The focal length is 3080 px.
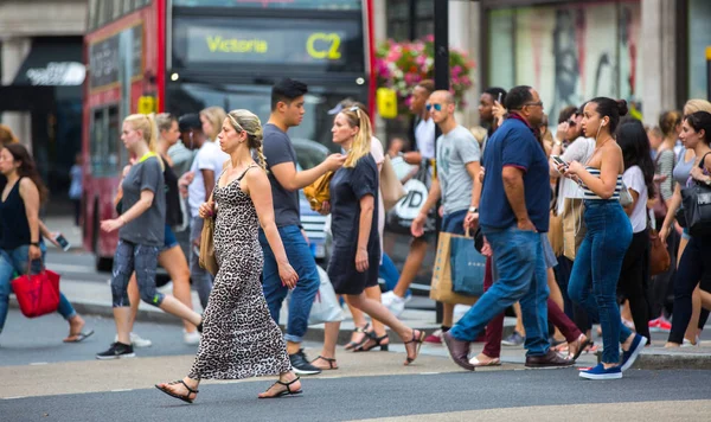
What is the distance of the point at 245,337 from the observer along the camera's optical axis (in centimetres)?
1644

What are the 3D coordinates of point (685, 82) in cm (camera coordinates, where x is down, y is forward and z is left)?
(-220, 5259, -564)

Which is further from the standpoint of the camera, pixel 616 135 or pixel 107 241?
pixel 107 241

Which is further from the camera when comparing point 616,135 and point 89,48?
point 89,48

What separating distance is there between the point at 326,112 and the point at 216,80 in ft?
4.10

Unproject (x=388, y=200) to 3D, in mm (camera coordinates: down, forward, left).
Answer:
(-70, 21484, -227)

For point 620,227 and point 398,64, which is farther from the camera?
point 398,64

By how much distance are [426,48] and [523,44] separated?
5464mm

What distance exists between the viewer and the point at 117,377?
765 inches

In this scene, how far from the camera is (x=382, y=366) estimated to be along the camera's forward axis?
65.6 feet

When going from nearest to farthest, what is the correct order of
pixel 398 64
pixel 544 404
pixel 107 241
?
1. pixel 544 404
2. pixel 107 241
3. pixel 398 64

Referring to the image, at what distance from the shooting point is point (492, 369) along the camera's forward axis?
19.4m

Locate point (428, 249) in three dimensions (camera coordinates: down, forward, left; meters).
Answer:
(0.36, 29.06, -0.69)

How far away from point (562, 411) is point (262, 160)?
2.65 metres

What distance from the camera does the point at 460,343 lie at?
18.8 m

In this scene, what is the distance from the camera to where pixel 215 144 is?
23.9 metres

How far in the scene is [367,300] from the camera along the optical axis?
19797 millimetres

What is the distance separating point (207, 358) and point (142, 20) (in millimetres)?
18924

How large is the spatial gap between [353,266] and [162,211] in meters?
3.12

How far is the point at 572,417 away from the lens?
14594 mm

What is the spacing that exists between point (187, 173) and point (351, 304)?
542 centimetres

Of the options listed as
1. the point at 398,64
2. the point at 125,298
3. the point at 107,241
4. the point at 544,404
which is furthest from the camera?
the point at 398,64

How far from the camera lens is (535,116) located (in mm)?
18656
